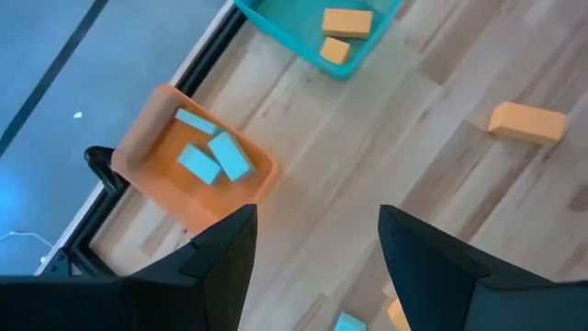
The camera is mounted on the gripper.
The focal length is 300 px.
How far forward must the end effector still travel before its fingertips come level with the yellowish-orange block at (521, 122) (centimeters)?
~22.3 centimeters

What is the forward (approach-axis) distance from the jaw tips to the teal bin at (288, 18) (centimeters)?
~36.1 centimeters

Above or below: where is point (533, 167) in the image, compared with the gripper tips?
Above

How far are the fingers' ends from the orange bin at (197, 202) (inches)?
~13.4 inches

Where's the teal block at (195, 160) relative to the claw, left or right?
Left

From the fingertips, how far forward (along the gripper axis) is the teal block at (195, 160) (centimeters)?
~28.6 centimeters

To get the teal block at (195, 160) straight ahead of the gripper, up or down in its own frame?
Down

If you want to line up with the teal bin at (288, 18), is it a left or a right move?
Left

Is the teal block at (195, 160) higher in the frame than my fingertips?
Yes

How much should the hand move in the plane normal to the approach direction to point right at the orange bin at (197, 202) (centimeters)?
Left 14.9 centimeters, down 13.1 centimeters

